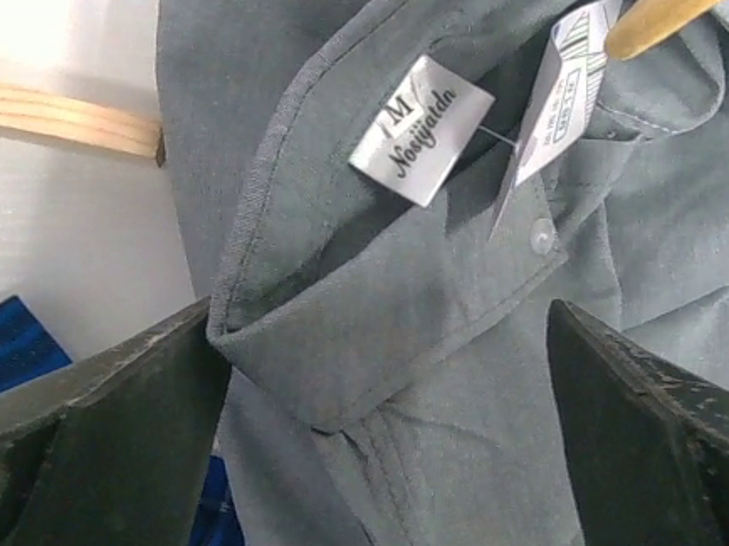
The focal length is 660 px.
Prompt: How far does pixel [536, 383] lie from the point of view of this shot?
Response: 18.4 cm

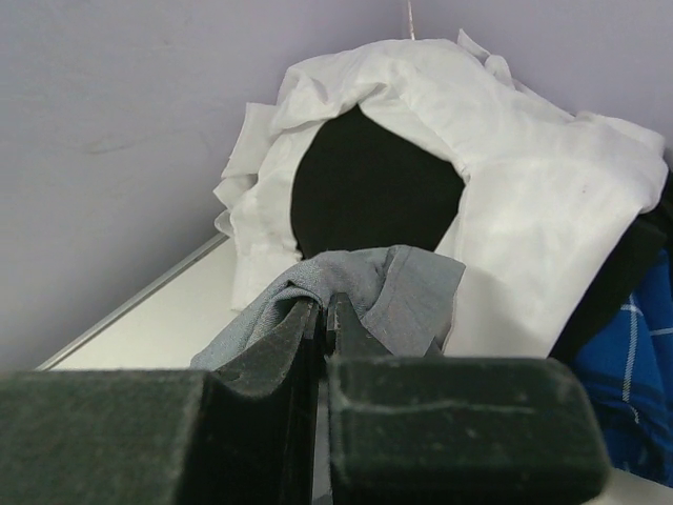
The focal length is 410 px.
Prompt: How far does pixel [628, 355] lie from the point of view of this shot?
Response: 24.3 cm

